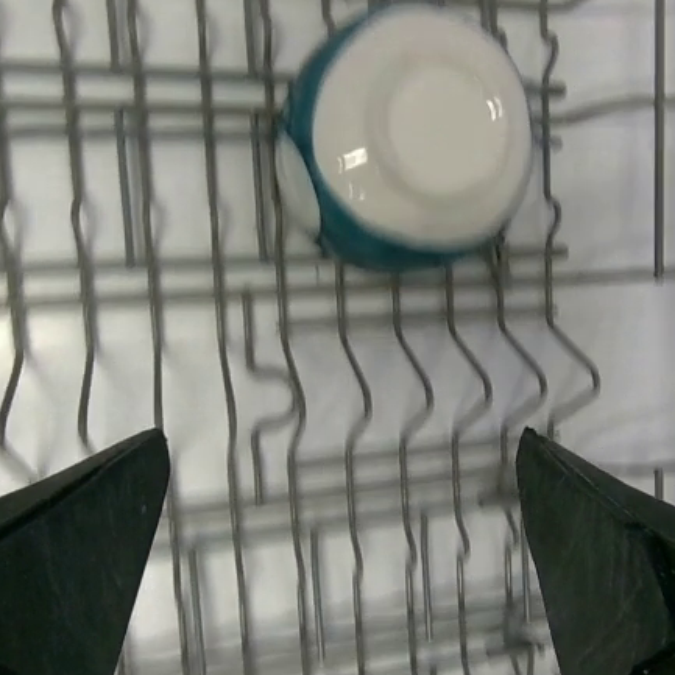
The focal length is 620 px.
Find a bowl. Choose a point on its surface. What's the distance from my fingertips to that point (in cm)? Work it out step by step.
Where the fingertips would meet: pixel (339, 446), depth ≈ 14.9 cm
Bowl: pixel (406, 141), depth ≈ 23.2 cm
Ahead = object depth - fingertip depth = 23.2 - 14.9 = 8.3 cm
Right of the fingertips ≈ 2.2 cm
Down from the fingertips ≈ -10.6 cm
Distance = √(ahead² + right² + down²) = √(8.3² + 2.2² + (-10.6)²) = 13.6 cm
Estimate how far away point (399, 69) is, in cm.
23.2
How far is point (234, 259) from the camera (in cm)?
28.7
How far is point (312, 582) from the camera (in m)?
0.311
